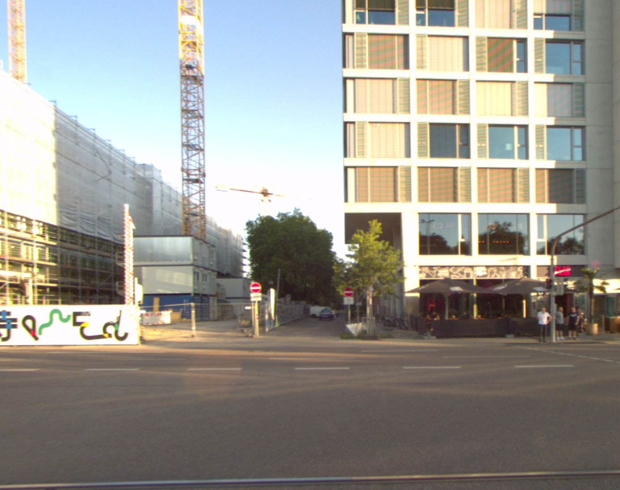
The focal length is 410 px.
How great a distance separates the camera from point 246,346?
2064 centimetres

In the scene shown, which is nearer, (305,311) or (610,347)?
(610,347)

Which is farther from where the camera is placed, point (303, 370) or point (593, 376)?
point (303, 370)

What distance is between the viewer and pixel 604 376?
27.6 feet

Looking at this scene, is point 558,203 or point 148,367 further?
point 558,203

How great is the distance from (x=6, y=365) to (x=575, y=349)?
2149 cm

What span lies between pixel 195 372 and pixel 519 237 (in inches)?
2908

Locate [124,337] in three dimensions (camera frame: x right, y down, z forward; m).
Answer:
(-9.18, 4.78, 22.04)

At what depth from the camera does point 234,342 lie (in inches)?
894

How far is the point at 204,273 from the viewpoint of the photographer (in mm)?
44735

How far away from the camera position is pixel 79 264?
165 ft

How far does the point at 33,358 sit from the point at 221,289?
3444 centimetres

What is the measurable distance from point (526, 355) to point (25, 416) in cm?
1397

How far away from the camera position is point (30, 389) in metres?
9.95

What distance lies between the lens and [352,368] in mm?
11490

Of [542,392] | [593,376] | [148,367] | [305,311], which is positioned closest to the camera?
[542,392]

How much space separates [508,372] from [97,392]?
9662mm

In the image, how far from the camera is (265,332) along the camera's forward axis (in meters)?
27.8

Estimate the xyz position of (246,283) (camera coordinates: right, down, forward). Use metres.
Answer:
(-8.46, 5.63, 59.17)

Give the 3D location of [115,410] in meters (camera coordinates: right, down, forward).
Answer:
(-3.28, 2.87, 7.30)

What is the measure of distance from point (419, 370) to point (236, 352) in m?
9.90

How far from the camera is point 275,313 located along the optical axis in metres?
32.9

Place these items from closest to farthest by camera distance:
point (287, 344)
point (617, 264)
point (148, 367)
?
1. point (148, 367)
2. point (287, 344)
3. point (617, 264)
